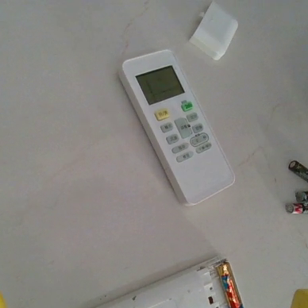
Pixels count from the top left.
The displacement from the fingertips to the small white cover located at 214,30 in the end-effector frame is 0.07 m right, 0.08 m up and 0.27 m forward.
